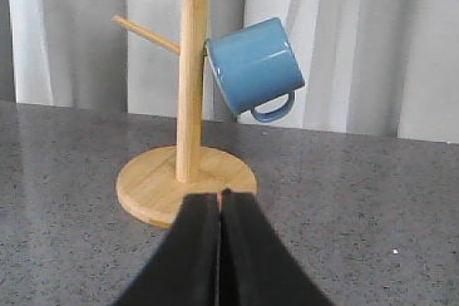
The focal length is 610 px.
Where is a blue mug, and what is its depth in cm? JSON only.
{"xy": [252, 62], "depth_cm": 50.4}
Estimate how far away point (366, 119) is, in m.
0.71
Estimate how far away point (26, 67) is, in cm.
72.9
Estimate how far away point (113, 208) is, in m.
0.55
